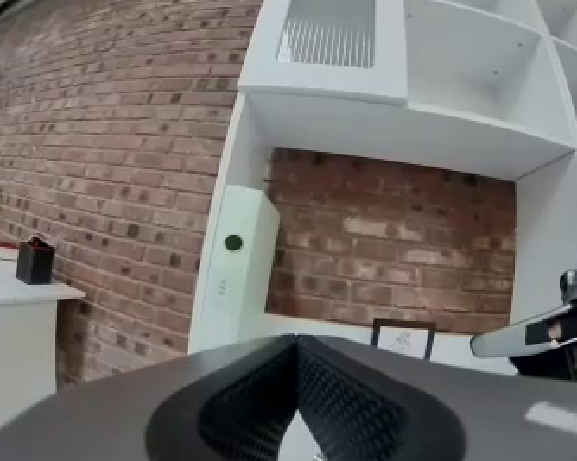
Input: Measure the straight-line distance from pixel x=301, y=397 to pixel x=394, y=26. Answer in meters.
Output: 0.589 meters.
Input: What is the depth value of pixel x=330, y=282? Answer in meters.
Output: 0.684 meters.
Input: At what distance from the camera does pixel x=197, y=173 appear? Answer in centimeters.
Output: 76.3 centimeters.
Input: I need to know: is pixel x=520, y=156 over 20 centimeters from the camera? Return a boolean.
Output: True
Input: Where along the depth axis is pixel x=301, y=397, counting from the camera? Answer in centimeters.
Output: 10.5 centimeters.
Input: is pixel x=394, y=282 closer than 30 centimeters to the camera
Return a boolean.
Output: False
